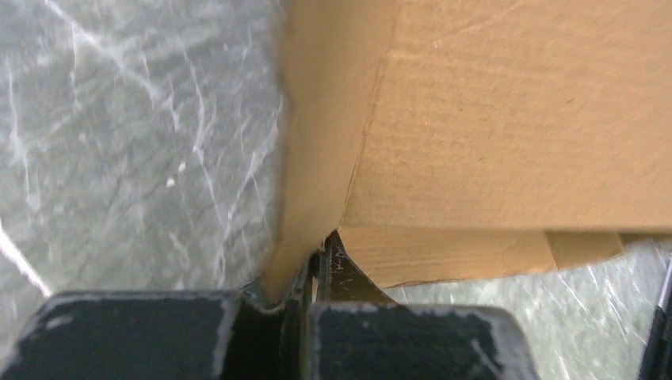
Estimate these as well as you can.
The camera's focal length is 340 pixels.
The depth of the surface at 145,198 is 17 centimeters.
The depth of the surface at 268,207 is 20 centimeters.
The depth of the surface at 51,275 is 15 centimeters.
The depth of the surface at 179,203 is 18 centimeters.
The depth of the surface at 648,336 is 34 centimeters.
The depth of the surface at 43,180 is 16 centimeters.
